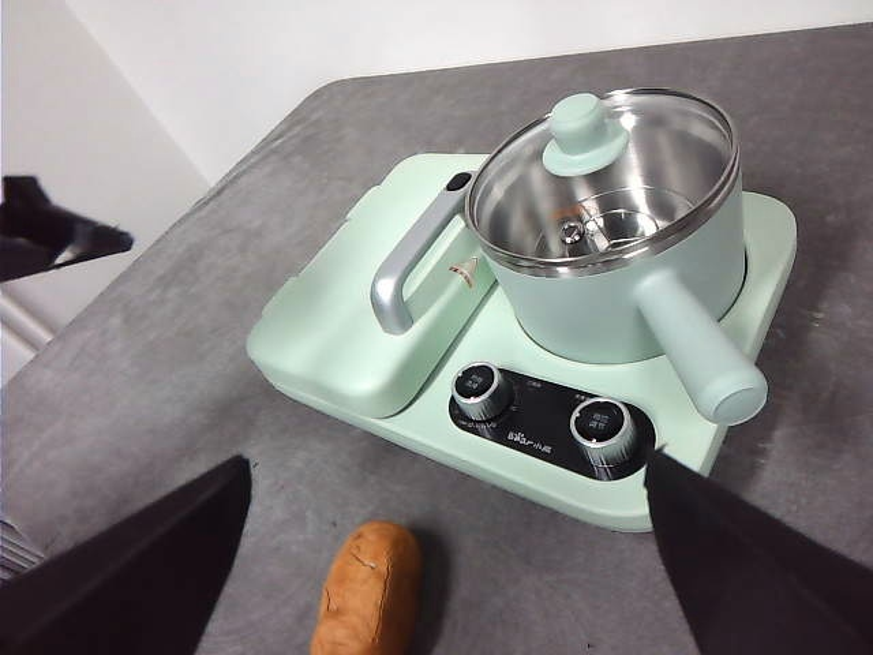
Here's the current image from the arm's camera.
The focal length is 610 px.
Q1. Loading items starting from the right side of the image, is the lid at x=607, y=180 loaded before or after the side handle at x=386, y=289?
A1. before

Q2. If the side handle and the lid traded places in a tray, with the lid moving to where the side handle is, which way in the image would the lid move, left or right?
A2. left

